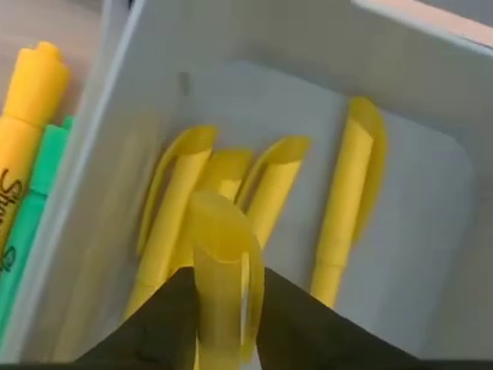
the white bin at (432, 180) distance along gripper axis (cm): 5
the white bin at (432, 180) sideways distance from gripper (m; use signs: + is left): -0.08
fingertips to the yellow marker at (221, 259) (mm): 16
